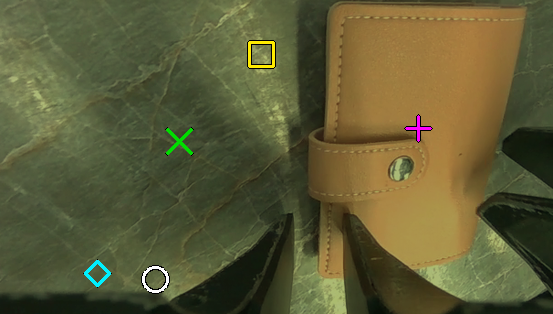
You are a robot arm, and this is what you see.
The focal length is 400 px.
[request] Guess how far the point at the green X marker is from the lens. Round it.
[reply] Approx. 13 cm.
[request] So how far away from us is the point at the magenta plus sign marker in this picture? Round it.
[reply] Approx. 13 cm.
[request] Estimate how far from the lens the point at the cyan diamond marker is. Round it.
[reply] Approx. 14 cm.
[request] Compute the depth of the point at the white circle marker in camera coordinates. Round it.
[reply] Approx. 14 cm.
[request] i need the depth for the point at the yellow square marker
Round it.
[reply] Approx. 13 cm.
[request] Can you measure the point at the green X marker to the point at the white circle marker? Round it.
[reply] Approx. 5 cm.
